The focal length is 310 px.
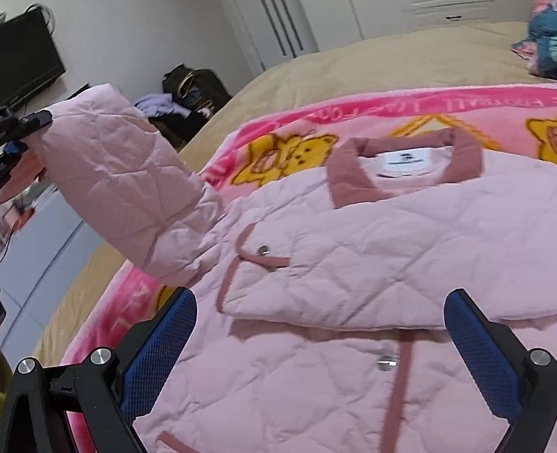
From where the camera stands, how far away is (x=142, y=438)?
0.814 ft

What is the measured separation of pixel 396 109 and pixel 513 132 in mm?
267

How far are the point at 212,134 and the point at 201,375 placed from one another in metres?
0.858

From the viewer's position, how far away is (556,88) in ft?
1.389

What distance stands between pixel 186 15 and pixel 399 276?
3.006m

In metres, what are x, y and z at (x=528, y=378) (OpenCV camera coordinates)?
(0.061, 0.041, 0.052)

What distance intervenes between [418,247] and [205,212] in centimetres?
31.5

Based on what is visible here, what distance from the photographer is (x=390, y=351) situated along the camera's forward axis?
24.3 cm

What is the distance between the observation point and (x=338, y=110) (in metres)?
0.682

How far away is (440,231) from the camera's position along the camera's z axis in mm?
272

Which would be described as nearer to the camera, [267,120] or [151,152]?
[151,152]

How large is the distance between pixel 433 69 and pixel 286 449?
38.58 inches

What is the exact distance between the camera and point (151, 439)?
24.6 centimetres

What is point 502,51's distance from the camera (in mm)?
721

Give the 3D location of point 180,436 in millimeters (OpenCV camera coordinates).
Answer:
(-104, 207, 242)

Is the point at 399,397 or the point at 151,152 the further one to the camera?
the point at 151,152

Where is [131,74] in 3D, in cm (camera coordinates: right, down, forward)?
(-110.8, -106.2, 185.8)

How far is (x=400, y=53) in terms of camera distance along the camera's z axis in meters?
0.990

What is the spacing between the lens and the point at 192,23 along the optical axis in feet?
7.740

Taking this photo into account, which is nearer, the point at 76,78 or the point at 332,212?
the point at 332,212

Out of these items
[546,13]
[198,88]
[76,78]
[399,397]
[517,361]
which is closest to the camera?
[517,361]

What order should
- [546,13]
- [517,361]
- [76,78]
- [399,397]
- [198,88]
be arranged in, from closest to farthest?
[517,361], [399,397], [546,13], [76,78], [198,88]

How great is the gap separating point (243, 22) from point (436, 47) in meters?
2.672
